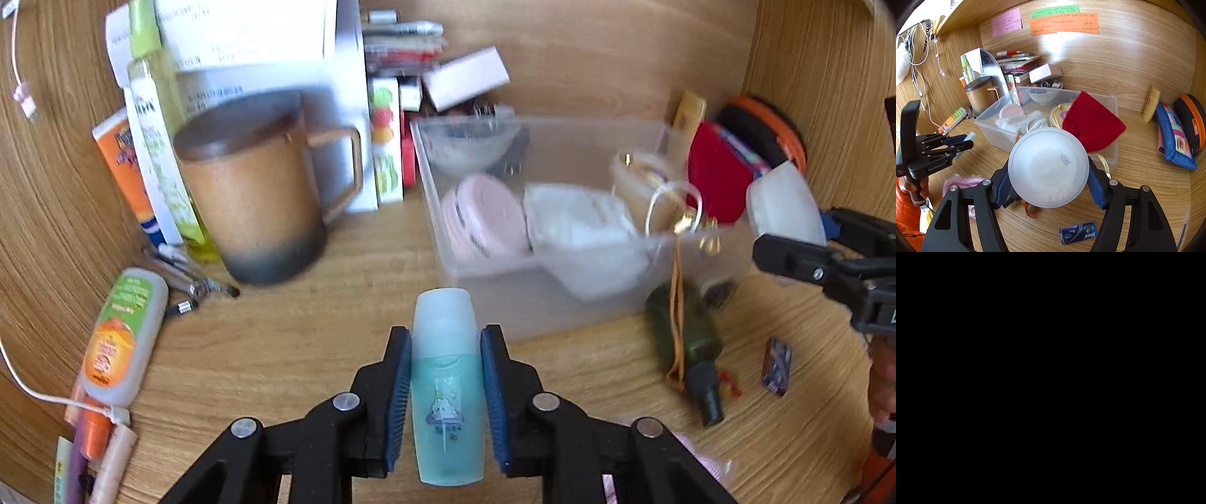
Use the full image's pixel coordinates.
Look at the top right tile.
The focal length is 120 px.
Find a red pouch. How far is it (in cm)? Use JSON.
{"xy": [1091, 124], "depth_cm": 15.2}
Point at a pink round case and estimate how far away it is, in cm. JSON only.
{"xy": [1012, 112], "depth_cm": 25.6}
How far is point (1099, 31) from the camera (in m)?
0.211
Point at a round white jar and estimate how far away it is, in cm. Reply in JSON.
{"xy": [1048, 166], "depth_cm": 8.4}
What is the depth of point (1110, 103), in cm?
22.7
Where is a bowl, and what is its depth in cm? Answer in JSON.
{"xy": [1042, 95], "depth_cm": 30.2}
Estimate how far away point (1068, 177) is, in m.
0.079
